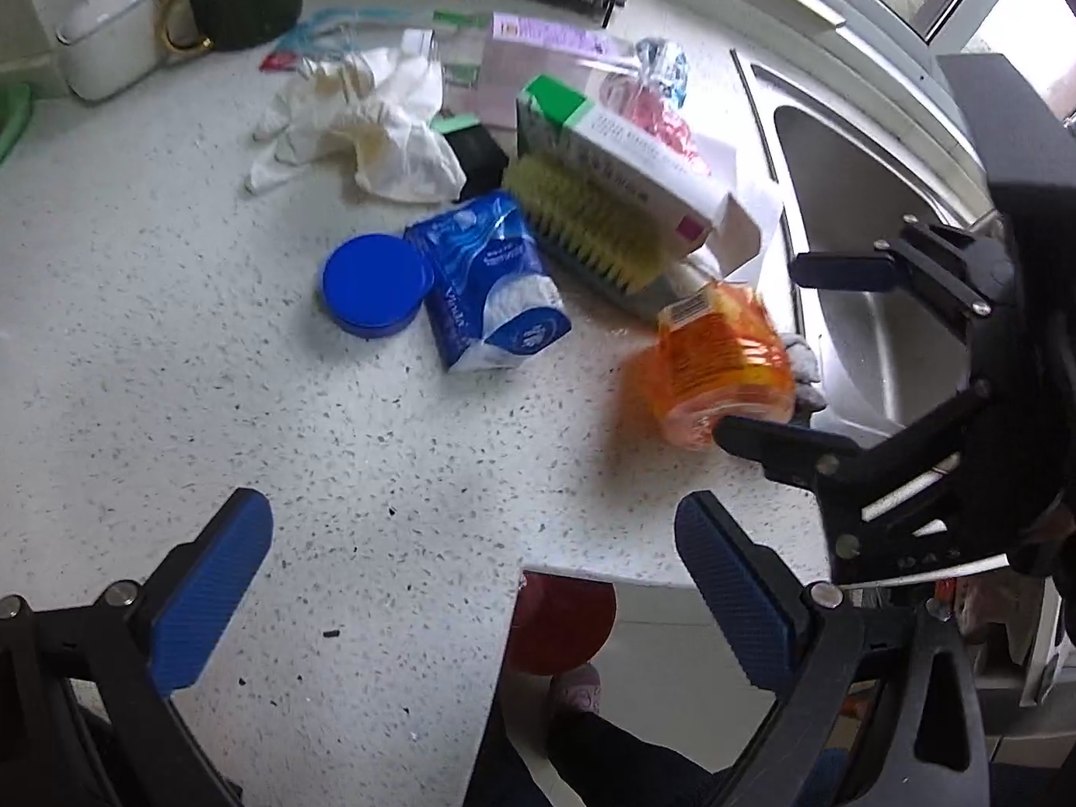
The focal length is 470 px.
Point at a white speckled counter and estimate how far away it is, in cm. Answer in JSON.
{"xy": [113, 375], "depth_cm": 16.5}
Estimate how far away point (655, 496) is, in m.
0.184
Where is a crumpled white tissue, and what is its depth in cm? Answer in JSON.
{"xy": [370, 134], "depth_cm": 18.2}
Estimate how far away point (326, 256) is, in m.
0.206
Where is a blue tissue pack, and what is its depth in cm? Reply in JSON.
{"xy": [487, 290], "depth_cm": 18.9}
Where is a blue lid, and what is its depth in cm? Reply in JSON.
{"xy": [374, 286], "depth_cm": 18.8}
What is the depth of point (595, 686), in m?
0.768
